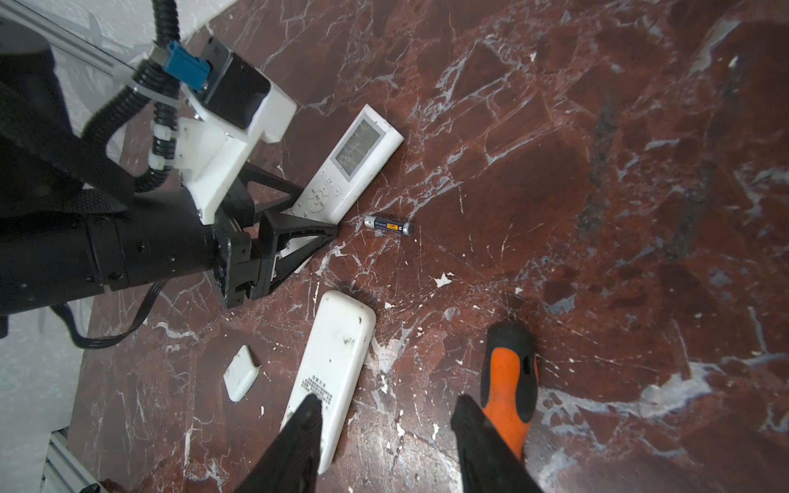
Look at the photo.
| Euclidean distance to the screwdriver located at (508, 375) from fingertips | 9.4 cm |
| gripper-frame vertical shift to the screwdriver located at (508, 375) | down 4.1 cm |
